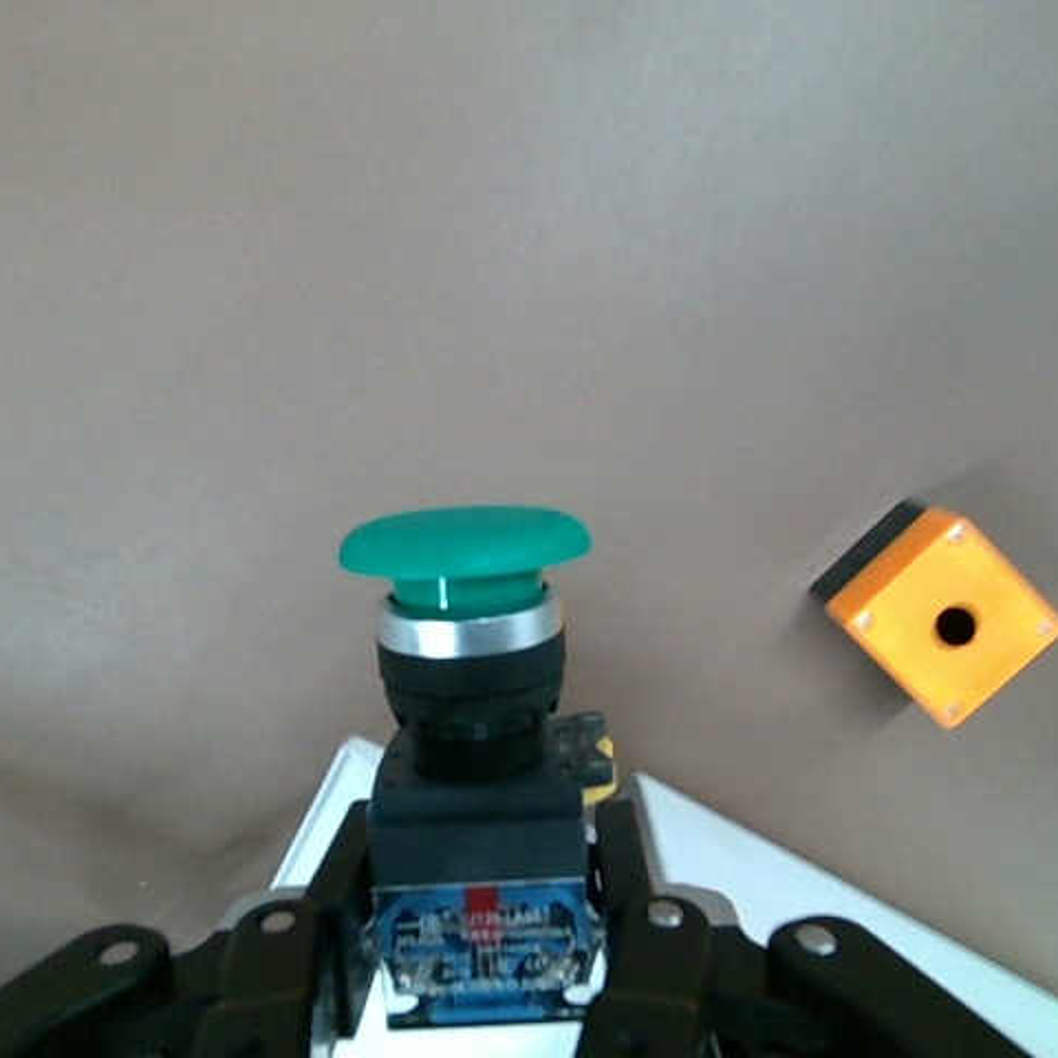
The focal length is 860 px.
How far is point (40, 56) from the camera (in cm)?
41.0
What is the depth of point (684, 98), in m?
0.412
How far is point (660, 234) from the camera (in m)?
0.426
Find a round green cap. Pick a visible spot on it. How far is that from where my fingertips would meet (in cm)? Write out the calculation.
Where the fingertips would meet: pixel (491, 843), depth ≈ 16.4 cm
Round green cap: pixel (461, 563), depth ≈ 12.3 cm
Forward = object depth - fingertip depth = 12.3 - 16.4 = -4.1 cm
Right of the fingertips ≈ -0.2 cm
Down from the fingertips ≈ -5.5 cm
Distance = sqrt(forward^2 + right^2 + down^2) = sqrt((-4.1)^2 + (-0.2)^2 + (-5.5)^2) = 6.9 cm
